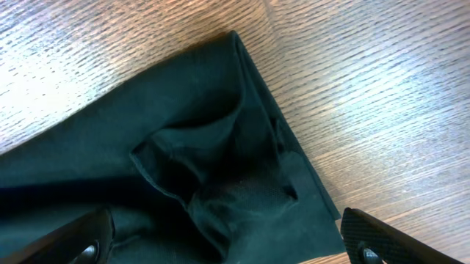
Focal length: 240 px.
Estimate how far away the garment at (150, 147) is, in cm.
13.7
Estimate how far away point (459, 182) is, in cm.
18.3
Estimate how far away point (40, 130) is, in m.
0.129
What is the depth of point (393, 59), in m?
0.129
